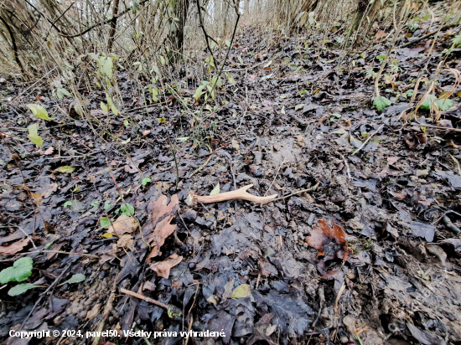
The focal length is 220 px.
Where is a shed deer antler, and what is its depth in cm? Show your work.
Location: (234, 197)
Edges: (192, 197), (276, 195)
Size in pixels = √((276 - 192)² + (197 - 195)²) = 84 px
Actual size ≈ 18.7 cm
Distance from the camera = focal length · actual size / size in pixels = 220 · 18.7 / 84 = 49.0 cm
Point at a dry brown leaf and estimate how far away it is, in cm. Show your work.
Location: (160, 222)
Edges: (147, 260), (173, 195)
Size in pixels = √((173 - 147)² + (260 - 195)²) = 70 px
Actual size ≈ 13.9 cm
Distance from the camera = focal length · actual size / size in pixels = 220 · 13.9 / 70 = 43.7 cm
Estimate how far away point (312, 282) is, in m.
0.355
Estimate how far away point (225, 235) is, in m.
0.418
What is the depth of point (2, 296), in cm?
34.6
